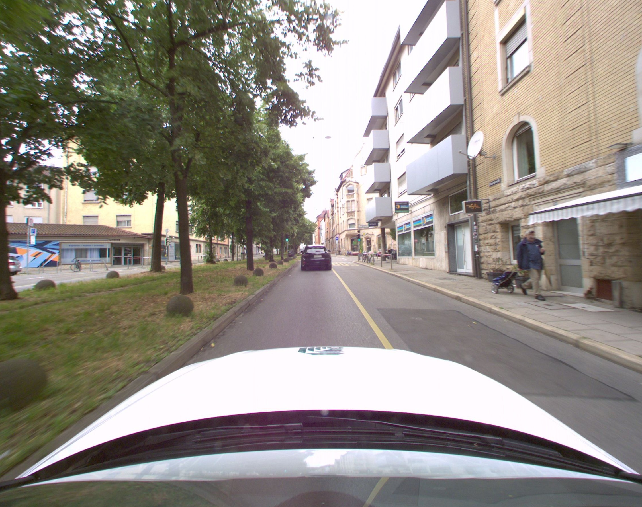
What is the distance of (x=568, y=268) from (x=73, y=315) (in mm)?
12097

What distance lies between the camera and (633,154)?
554cm

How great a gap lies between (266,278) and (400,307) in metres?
6.51

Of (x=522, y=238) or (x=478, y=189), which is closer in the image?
(x=522, y=238)

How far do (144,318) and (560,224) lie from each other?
10856mm

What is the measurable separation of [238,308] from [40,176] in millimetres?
7861

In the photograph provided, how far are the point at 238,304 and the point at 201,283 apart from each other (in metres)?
3.77

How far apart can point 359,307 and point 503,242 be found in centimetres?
667

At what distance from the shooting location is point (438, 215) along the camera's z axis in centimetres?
1485

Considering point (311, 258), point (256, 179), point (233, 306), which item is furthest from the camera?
point (311, 258)

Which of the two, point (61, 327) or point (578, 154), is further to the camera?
point (578, 154)

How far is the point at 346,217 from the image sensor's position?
5296 cm

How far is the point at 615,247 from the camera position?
6128mm

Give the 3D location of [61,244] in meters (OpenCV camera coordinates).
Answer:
(-24.34, -0.84, 25.51)

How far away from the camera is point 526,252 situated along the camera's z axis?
724 centimetres

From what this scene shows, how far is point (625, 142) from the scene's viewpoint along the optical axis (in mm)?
5851

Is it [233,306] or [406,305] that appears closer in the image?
[233,306]

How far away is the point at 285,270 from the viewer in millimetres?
16551

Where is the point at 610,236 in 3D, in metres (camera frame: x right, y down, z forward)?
(6.42, -0.37, 6.22)

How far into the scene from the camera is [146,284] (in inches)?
393

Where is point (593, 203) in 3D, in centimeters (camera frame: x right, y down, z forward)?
(494, -91, 505)

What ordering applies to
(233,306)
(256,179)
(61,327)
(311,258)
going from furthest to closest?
1. (311,258)
2. (256,179)
3. (233,306)
4. (61,327)

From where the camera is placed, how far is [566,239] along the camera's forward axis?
8.09 meters
